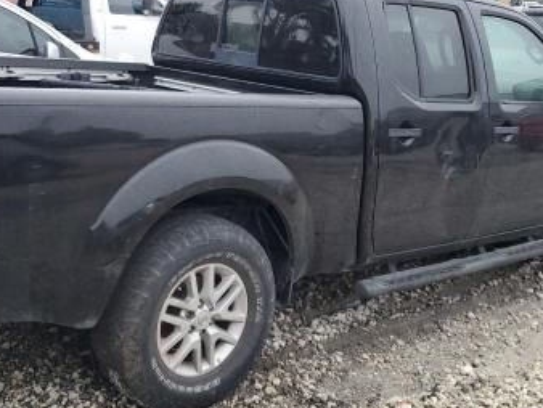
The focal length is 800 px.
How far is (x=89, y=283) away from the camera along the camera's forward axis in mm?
2877

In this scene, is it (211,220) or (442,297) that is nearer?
(211,220)

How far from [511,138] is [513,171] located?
7.5 inches

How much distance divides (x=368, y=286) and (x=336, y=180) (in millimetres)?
572

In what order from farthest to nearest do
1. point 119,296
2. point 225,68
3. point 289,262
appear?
point 225,68 > point 289,262 > point 119,296

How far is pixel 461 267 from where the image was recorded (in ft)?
14.1

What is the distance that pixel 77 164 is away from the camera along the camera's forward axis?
8.99ft

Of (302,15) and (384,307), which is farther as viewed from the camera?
(384,307)

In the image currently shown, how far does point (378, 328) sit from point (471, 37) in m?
1.64

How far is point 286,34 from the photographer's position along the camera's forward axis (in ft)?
13.1

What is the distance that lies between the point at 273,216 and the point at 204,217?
0.39 metres

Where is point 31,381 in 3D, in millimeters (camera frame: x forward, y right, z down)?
(3452, -1044, 770)

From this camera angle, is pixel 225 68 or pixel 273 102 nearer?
pixel 273 102

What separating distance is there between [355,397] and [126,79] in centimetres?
223

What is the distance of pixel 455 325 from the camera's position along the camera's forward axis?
14.8ft

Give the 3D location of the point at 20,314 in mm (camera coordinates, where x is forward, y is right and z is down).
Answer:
(2767, -880, 385)

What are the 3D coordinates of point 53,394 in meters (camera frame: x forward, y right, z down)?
(3.37, -0.92, 0.81)

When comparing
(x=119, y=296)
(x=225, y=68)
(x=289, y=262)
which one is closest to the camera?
(x=119, y=296)

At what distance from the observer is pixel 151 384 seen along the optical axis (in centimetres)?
312

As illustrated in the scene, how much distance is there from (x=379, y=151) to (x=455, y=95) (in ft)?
2.26

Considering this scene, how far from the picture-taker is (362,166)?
3.70m

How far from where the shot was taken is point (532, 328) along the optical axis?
4.56m

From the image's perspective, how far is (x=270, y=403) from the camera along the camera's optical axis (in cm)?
349
